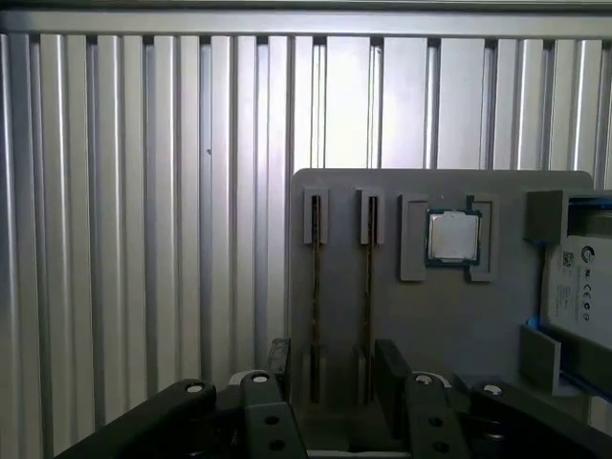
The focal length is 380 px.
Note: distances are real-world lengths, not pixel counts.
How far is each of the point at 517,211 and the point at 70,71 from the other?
0.33 meters

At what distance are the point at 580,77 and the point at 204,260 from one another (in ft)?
0.96

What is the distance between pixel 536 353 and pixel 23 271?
36.2 cm

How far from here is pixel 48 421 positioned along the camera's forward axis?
0.28 meters

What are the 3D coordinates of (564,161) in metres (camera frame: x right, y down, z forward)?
(0.180, -0.051, 0.261)

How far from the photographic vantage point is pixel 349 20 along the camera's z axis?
0.26 metres

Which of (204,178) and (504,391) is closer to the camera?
(504,391)

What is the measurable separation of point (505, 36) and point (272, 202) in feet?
0.65

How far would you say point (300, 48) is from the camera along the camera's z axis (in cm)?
26.0

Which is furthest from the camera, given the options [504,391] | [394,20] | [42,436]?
[42,436]

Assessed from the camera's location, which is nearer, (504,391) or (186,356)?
(504,391)

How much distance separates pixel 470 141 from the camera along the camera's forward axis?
10.27 inches

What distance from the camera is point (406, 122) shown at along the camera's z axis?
261mm

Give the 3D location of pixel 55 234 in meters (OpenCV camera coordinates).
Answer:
(-0.182, 0.001, 0.271)

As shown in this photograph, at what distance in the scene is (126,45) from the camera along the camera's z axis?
26.2cm

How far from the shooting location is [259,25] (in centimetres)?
25.9

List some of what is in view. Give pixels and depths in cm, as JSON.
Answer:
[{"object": "CPU", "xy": [452, 237], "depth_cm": 24.8}, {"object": "silver hard drive", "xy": [579, 278], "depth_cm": 22.0}, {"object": "grey fixture plate", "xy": [450, 325], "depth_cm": 26.3}]

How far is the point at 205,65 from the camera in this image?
26.4cm
